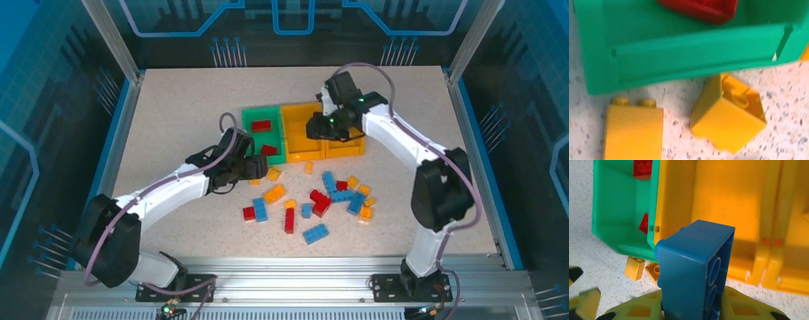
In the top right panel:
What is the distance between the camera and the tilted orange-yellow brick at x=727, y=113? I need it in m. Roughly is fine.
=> The tilted orange-yellow brick at x=727, y=113 sits about 0.17 meters away.
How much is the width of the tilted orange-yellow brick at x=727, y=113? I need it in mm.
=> Something like 39 millimeters.
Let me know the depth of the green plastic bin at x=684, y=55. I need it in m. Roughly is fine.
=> 0.15 meters from the camera.
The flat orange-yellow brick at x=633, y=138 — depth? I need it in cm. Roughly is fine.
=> It's roughly 17 centimeters from the lens.
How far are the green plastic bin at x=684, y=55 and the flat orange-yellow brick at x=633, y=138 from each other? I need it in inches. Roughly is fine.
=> I'd say 2 inches.
